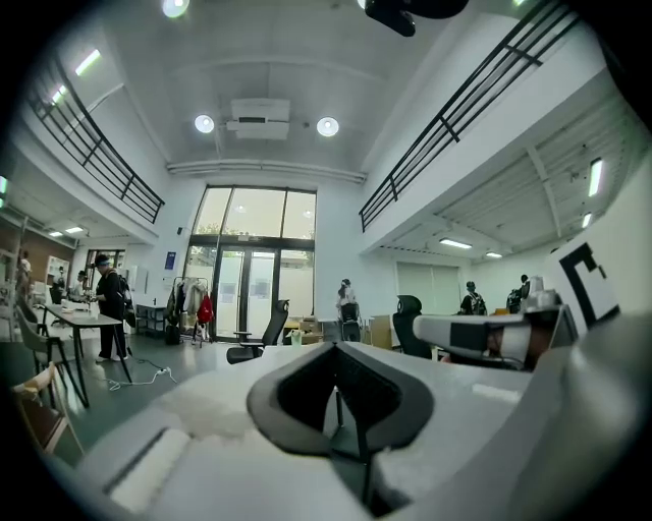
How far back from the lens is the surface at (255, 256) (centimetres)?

376 cm

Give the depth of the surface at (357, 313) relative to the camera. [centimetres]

279 cm

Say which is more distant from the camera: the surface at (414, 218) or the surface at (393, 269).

the surface at (393, 269)

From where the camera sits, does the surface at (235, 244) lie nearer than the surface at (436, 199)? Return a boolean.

false

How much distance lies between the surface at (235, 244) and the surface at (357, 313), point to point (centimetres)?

345 cm

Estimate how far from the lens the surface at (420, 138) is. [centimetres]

200 cm

